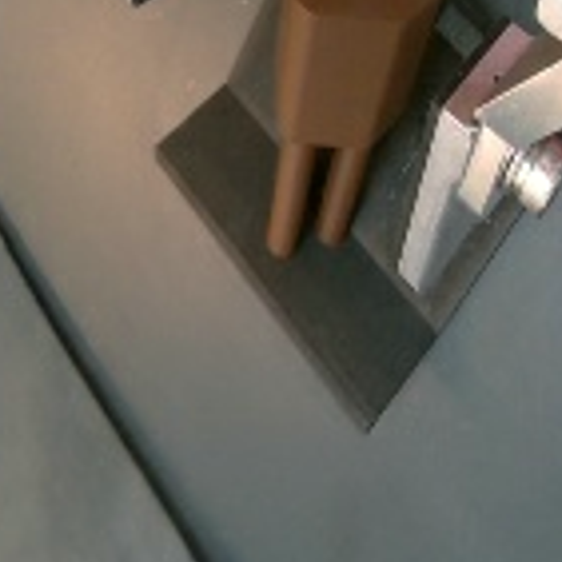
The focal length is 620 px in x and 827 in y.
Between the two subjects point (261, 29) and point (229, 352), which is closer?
point (261, 29)

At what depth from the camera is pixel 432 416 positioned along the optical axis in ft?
0.825

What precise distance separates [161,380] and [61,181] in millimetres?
100

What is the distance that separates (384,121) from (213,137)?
0.306 ft

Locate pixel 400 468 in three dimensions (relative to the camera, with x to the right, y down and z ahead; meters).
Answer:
(0.048, 0.057, 0.261)

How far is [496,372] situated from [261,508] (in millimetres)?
121

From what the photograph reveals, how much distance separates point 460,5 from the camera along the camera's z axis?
0.576 feet

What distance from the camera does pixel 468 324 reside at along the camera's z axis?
239 millimetres

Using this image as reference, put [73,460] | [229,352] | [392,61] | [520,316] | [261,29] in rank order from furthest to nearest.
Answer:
[73,460] → [229,352] → [261,29] → [520,316] → [392,61]

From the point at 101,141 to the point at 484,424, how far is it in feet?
0.682

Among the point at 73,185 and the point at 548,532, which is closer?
the point at 548,532

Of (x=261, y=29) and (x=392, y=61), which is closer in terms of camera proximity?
(x=392, y=61)

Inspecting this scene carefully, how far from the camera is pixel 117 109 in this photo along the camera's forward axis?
1.011ft

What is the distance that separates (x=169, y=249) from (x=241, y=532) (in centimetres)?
10.8

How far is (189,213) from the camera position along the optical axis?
295 millimetres

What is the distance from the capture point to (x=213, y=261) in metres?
0.292

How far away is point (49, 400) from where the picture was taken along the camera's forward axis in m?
0.328

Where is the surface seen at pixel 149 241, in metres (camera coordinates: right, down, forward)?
(-0.066, -0.015, 0.309)

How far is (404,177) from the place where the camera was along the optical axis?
0.769 ft

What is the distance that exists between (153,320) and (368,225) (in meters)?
0.125

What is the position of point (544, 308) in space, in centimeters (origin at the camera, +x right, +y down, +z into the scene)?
(9.3, 0.7, 22.6)

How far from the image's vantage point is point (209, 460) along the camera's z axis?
30.9 centimetres

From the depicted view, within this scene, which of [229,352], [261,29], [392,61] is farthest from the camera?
[229,352]
